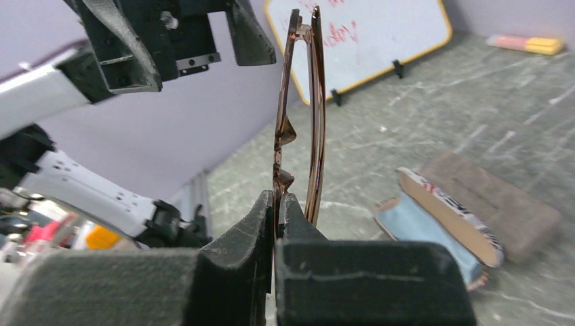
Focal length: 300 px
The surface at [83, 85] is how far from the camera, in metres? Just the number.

0.342

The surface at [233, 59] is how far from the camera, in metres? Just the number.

0.759

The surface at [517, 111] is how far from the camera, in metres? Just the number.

0.435

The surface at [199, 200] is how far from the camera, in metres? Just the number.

0.796

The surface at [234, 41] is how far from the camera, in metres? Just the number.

0.272

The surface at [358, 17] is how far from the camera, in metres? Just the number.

0.645

